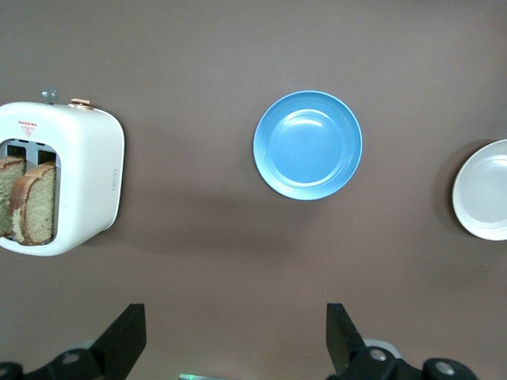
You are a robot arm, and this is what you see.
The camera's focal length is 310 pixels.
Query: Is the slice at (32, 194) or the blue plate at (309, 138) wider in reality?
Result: The blue plate
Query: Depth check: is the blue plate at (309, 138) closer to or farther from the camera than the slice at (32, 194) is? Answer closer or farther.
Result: Farther
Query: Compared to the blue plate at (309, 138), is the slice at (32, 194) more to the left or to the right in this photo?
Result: Left
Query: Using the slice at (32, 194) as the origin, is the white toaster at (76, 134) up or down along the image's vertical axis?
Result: Up
